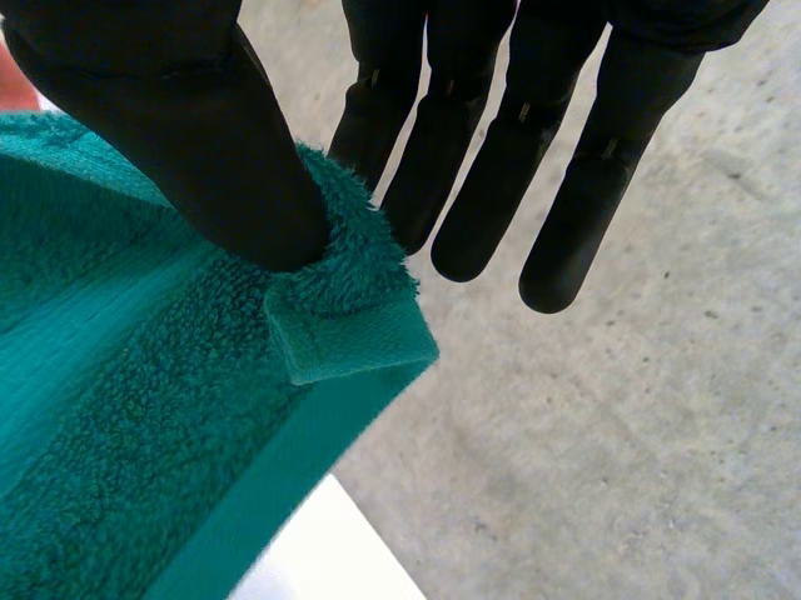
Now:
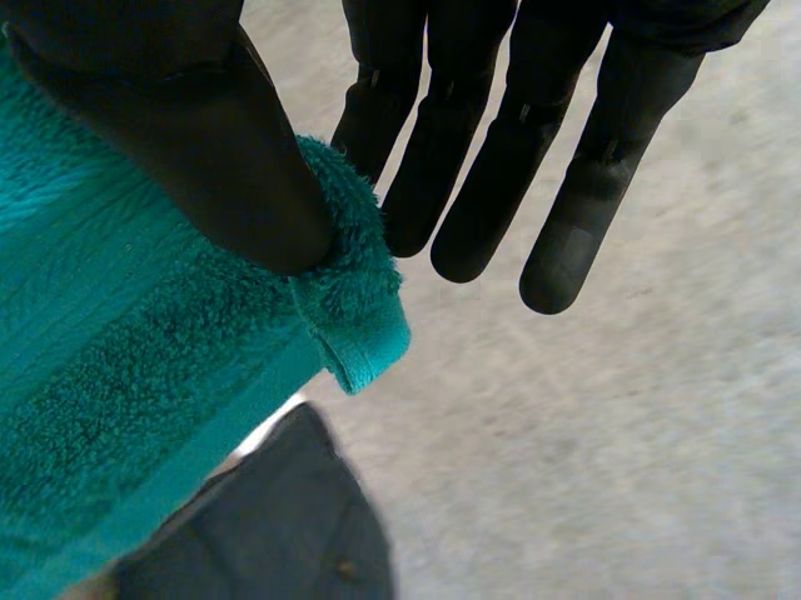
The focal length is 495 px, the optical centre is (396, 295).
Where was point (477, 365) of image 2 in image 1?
[661, 561]
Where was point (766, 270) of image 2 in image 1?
out of view
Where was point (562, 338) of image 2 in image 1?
[779, 517]
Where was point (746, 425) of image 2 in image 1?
out of view
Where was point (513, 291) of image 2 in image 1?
[692, 457]
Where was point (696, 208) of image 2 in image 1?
out of view
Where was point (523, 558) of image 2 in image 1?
out of view
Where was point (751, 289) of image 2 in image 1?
out of view
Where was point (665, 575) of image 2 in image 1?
out of view
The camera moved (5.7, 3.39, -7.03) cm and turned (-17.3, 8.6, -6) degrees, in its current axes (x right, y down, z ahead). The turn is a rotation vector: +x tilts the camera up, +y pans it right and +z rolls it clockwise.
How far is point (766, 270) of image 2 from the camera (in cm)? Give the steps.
In image 1: out of view, so can't triangulate
Estimated depth ≈ 53.5 cm
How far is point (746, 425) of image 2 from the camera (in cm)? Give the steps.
In image 1: out of view, so can't triangulate
Estimated depth ≈ 57.2 cm
